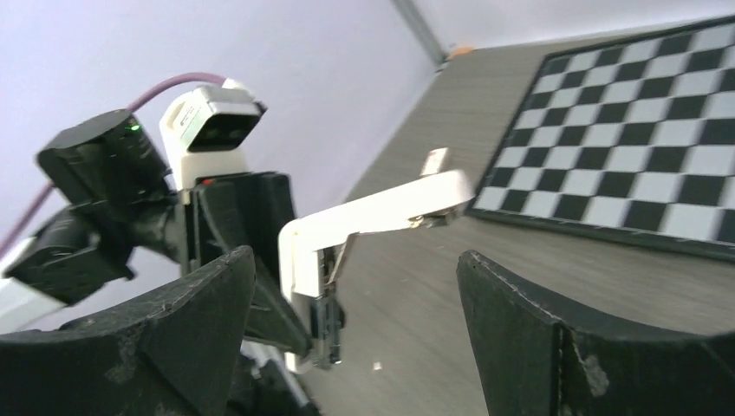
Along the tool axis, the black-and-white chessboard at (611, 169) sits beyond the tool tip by 8.8 in.
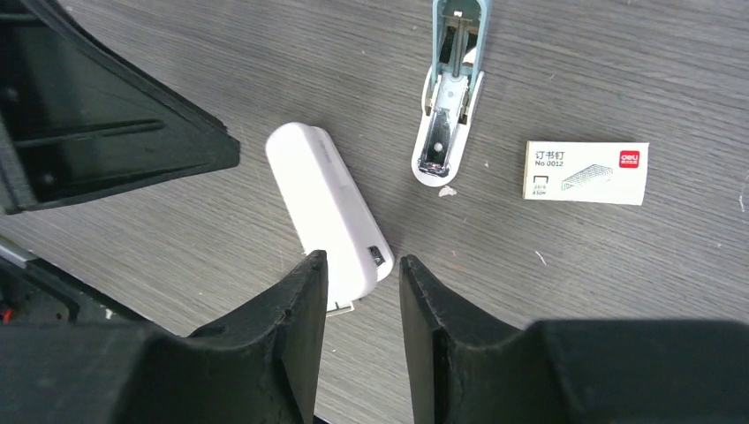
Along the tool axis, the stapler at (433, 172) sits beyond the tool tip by 3.0 in.
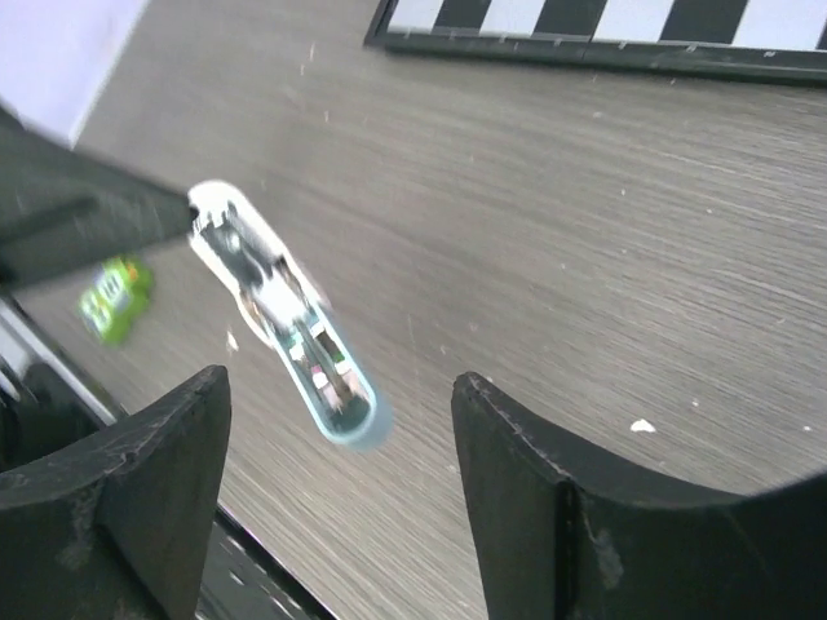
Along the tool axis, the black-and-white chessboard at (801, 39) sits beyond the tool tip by 7.7 in.
